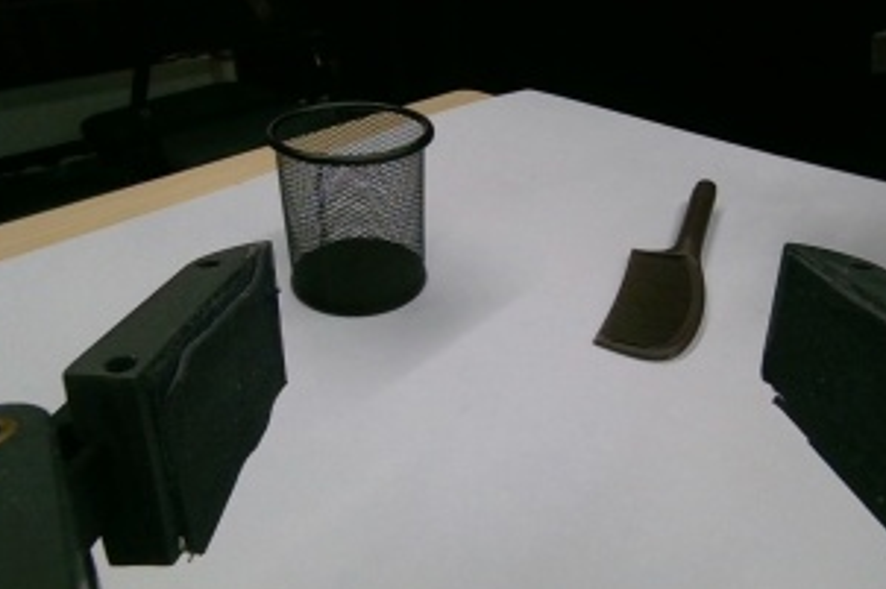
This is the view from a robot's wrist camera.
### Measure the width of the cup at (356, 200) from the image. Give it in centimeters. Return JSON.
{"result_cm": 7.6}

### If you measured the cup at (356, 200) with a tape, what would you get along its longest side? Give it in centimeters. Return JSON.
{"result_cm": 12.7}

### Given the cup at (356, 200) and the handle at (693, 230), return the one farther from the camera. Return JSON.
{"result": "handle"}

